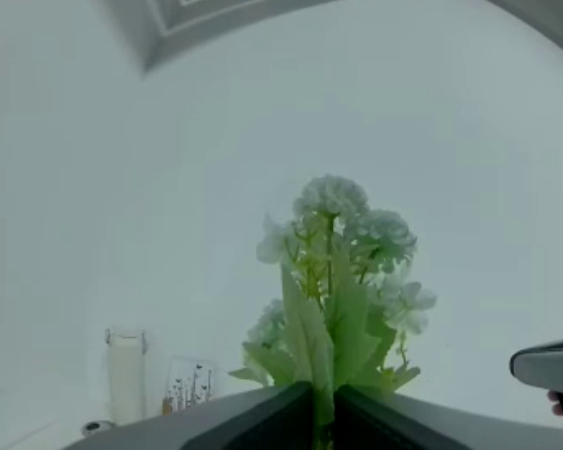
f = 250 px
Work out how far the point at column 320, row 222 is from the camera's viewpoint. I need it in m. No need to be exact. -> 0.14
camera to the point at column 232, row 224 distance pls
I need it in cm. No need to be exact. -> 50
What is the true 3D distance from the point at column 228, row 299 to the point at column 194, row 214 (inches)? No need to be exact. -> 7
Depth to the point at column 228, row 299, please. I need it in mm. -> 463
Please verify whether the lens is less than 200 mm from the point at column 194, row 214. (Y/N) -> N
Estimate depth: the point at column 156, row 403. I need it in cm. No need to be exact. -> 40
